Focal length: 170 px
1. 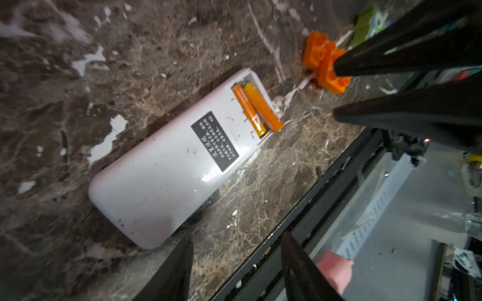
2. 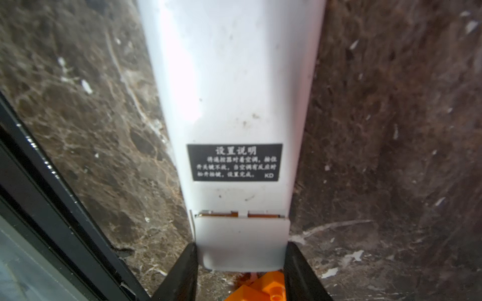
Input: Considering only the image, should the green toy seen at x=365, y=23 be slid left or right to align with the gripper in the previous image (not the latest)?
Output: left
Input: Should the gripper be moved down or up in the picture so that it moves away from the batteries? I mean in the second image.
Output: down
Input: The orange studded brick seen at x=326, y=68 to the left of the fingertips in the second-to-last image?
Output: No.
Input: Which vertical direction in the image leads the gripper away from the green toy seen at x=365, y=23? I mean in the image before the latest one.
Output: down
